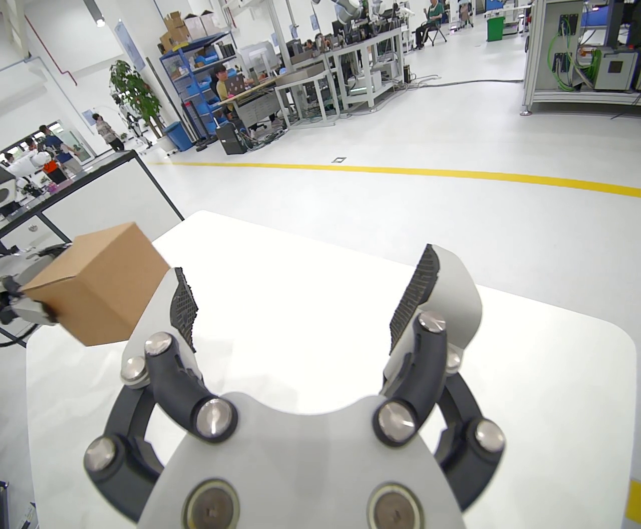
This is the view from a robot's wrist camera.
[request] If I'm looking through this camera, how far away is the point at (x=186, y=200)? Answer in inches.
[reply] 108.3 inches
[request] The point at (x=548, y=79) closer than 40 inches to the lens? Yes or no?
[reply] no
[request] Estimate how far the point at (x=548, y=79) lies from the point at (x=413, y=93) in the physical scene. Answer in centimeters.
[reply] 181.6 centimeters
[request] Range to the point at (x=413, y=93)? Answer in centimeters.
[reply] 334.8 centimeters
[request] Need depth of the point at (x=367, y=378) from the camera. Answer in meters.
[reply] 0.287 meters
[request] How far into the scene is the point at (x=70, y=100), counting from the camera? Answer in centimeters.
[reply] 466.0 centimeters
